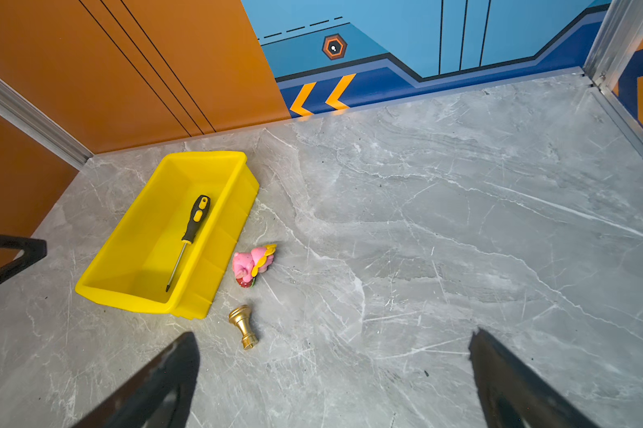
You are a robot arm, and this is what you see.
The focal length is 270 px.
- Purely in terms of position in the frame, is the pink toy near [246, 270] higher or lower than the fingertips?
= higher
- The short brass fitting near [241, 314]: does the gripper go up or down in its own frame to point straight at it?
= down
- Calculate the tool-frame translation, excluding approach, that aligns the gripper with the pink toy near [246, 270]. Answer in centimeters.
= 11 left / 17 down
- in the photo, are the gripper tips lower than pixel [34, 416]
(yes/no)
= no
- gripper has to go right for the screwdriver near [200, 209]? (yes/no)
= no
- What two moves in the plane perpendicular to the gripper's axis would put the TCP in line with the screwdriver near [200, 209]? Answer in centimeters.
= 23 left / 16 down
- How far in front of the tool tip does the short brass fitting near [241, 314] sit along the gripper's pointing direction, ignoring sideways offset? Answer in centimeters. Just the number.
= 18
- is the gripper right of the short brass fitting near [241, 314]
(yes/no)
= yes
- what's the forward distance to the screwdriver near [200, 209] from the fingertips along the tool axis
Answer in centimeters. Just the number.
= 35
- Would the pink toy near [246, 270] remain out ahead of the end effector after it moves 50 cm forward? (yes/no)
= no
